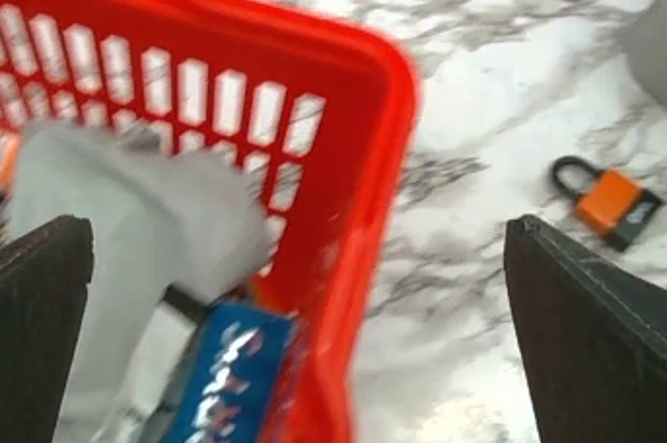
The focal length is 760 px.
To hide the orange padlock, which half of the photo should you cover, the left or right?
right
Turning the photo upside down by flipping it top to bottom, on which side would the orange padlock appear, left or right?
right
